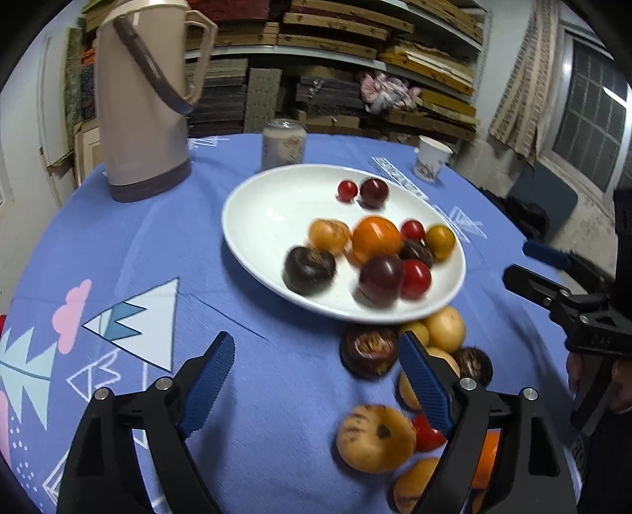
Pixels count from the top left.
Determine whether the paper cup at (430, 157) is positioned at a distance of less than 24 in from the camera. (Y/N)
Y
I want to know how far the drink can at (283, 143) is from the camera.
Looking through the camera, the drink can at (283, 143) is about 11.7 in away.
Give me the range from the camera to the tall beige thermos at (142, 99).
The distance from the camera to the tall beige thermos at (142, 99) is 7.5 in.
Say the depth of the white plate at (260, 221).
The camera sees the white plate at (260, 221) at a depth of 9.9 in.
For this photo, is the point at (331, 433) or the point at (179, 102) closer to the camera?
Measured from the camera, the closer of the point at (331, 433) and the point at (179, 102) is the point at (331, 433).
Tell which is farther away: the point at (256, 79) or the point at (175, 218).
In this photo, of the point at (256, 79) and the point at (175, 218), the more distant one is the point at (256, 79).
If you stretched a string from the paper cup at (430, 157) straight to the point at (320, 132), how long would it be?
The segment joining the paper cup at (430, 157) and the point at (320, 132) has a length of 37.7 in.
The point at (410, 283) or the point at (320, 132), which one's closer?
Comparing the point at (320, 132) with the point at (410, 283), the nearer to the camera is the point at (410, 283).
